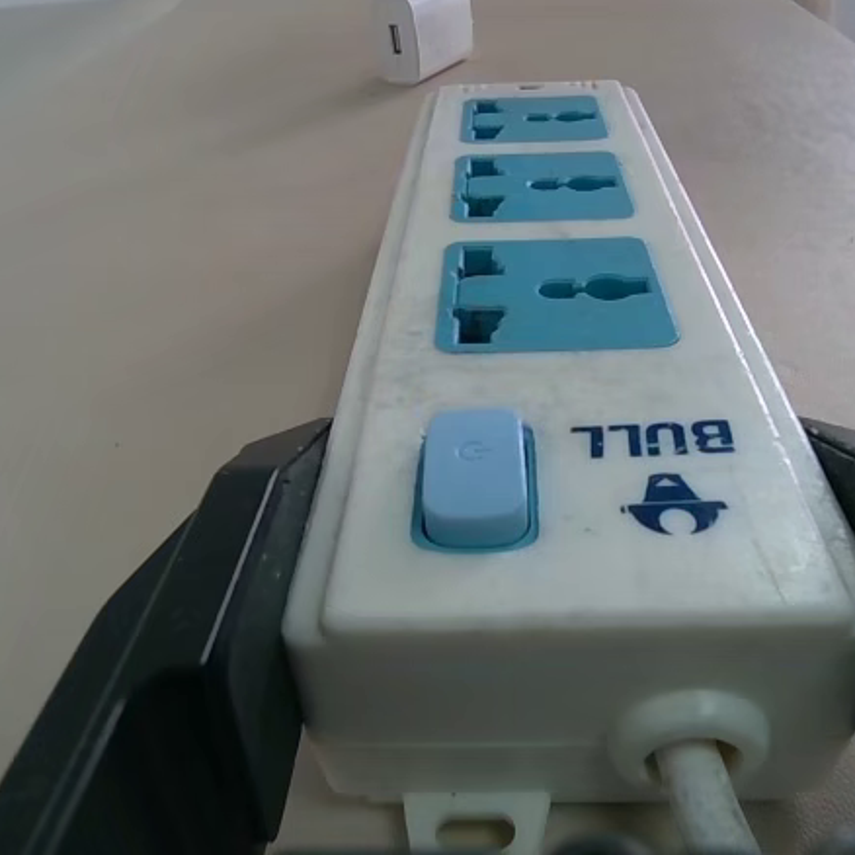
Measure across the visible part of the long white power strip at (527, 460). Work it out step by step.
True span ~ 5.5 cm
Edge pixels: (315, 508), (788, 403)
Span in pixels = sqrt((788 - 315)**2 + (508 - 403)**2) = 485 px
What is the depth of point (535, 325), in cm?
10.7
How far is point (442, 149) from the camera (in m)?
0.167
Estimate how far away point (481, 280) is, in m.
0.119
